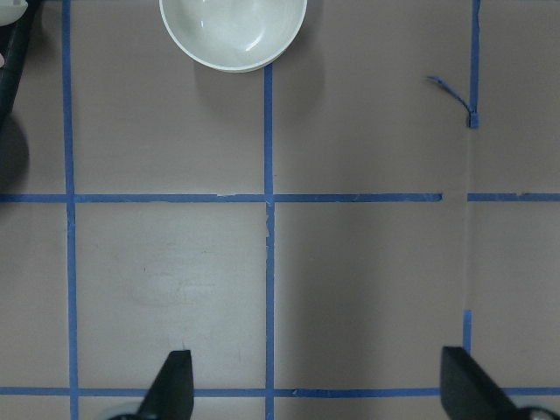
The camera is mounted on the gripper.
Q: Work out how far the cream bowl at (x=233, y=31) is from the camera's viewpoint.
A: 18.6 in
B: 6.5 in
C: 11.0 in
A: A
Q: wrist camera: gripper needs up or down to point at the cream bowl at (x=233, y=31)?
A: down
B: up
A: B
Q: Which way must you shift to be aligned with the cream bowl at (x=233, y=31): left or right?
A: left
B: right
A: A
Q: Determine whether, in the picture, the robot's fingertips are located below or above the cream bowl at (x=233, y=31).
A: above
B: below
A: B
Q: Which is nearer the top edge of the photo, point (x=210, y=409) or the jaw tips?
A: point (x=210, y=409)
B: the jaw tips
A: B
